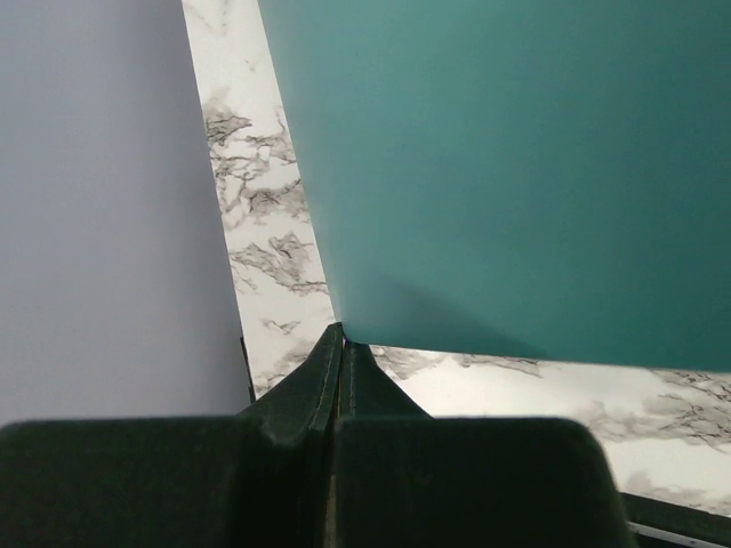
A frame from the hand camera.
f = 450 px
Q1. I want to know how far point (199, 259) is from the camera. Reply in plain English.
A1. In this image, the depth of point (199, 259) is roughly 35.4 cm.

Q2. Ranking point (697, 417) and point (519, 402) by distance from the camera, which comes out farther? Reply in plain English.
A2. Of the pair point (697, 417) and point (519, 402), the one farther out is point (519, 402).

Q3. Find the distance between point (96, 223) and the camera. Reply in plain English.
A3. The distance between the lens and point (96, 223) is 27.9 cm.

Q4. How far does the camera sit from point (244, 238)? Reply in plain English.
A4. From where the picture was taken, point (244, 238) is about 32.6 cm away.

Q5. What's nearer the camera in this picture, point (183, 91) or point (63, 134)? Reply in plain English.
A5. The nearer to the camera, of point (183, 91) and point (63, 134), is point (63, 134).

